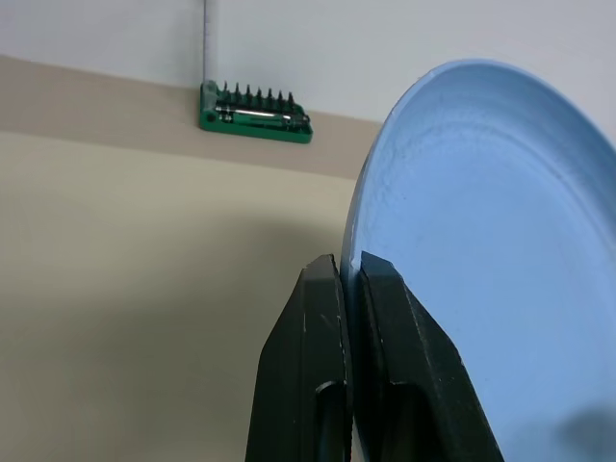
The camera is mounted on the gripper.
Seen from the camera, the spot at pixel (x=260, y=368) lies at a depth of 2.5in.
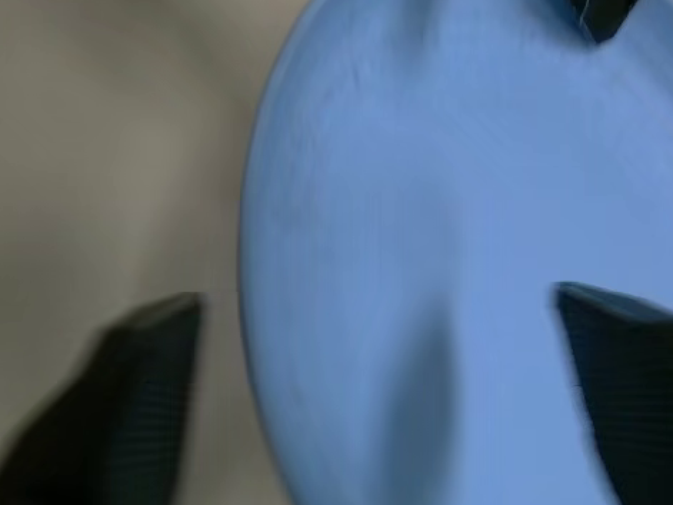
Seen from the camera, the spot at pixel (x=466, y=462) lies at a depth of 4.7in.
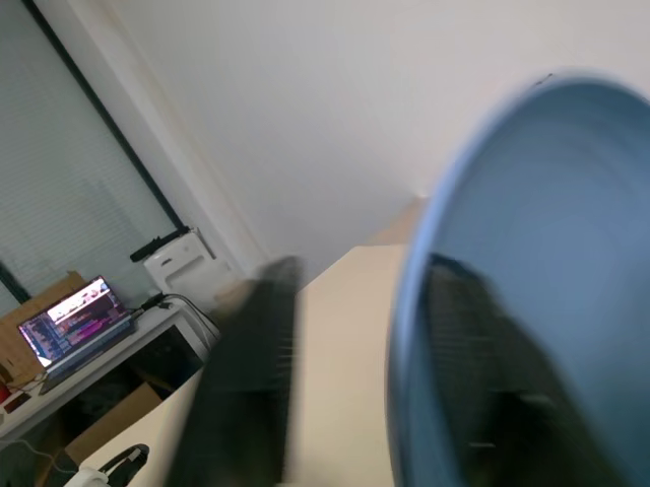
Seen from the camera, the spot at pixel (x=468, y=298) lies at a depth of 3.0in.
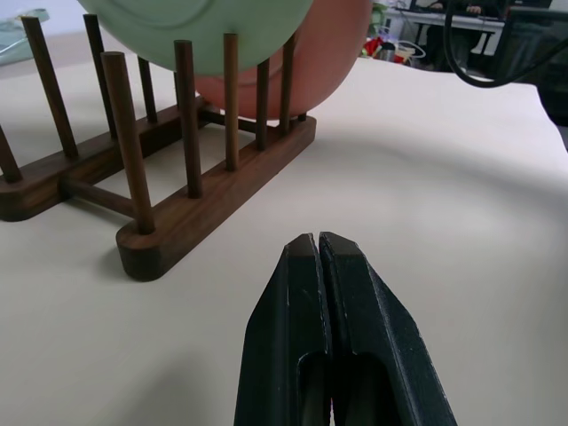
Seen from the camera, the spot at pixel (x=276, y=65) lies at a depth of 10.0in.
